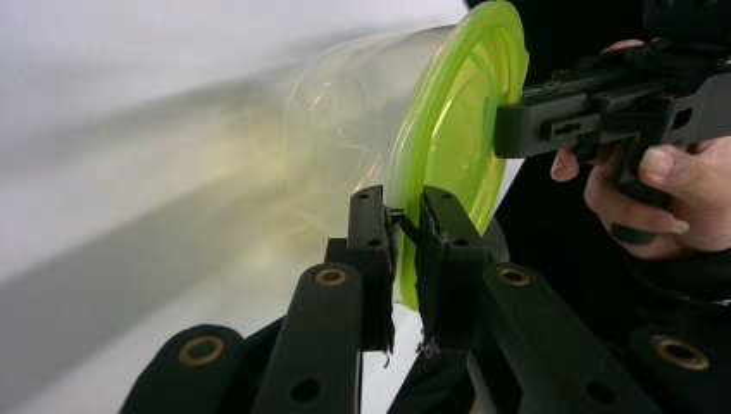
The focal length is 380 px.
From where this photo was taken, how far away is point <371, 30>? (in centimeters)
That's 28.5 centimeters.
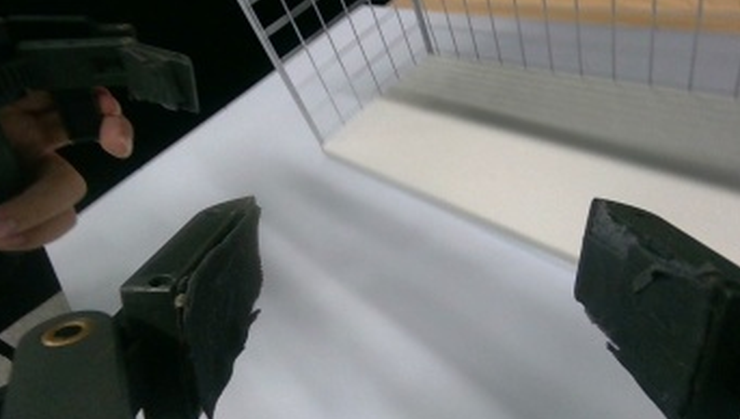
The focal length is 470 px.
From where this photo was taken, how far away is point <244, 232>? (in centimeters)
That's 8.6 centimeters.
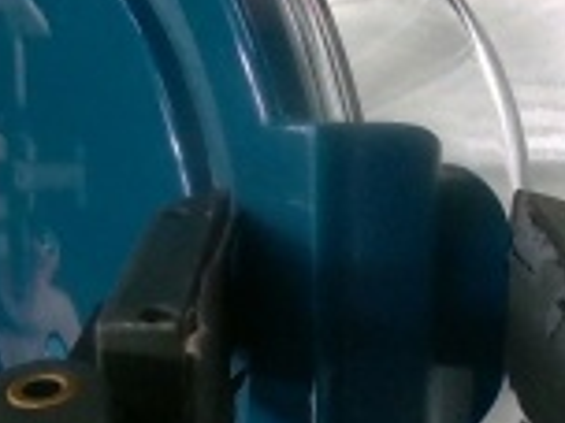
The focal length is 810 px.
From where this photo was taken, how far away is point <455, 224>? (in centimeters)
That's 9.8 centimeters.
